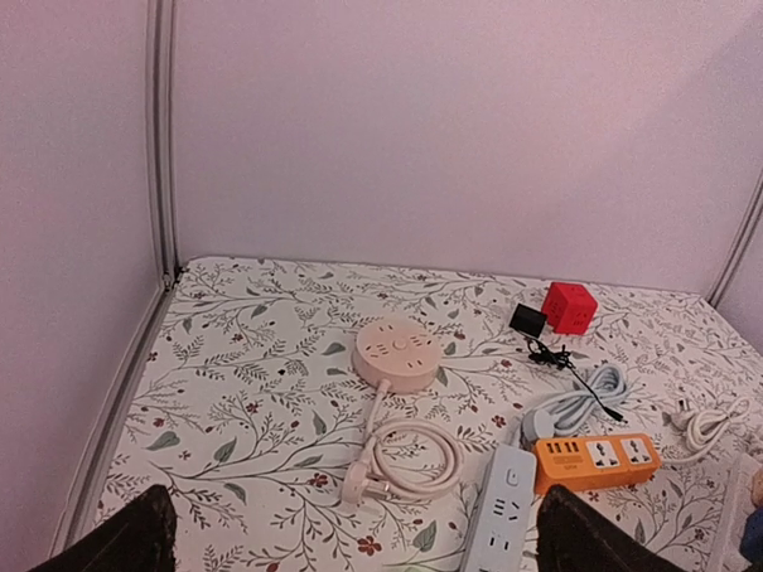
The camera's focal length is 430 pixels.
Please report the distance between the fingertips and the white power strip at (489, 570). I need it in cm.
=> 25.8 cm in a straight line.
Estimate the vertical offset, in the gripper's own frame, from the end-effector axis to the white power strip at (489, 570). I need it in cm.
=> Shift 21.7 cm down.
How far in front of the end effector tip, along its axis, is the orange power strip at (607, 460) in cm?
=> About 20.0 cm along the axis.
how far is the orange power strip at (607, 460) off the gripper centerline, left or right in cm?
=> 25.5 cm right, approximately.
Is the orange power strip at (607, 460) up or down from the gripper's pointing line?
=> It's down.
